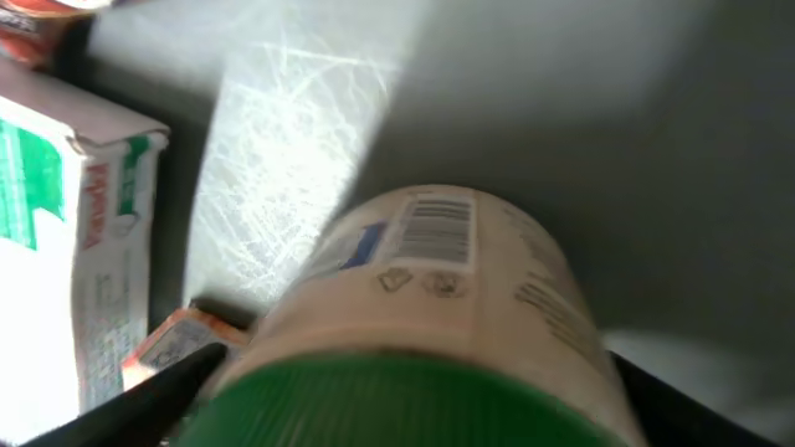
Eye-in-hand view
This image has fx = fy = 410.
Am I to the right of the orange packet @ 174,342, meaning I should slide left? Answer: yes
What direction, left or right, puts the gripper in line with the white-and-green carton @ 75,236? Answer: left
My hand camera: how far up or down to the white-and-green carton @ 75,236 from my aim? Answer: up 1.2 in
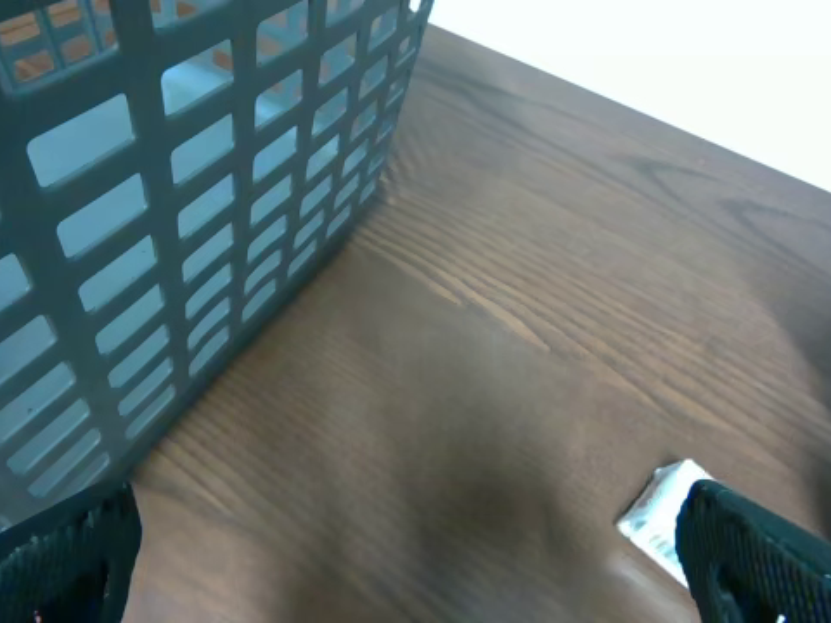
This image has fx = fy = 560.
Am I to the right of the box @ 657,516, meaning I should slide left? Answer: no
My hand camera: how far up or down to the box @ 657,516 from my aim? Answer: down 5.9 in
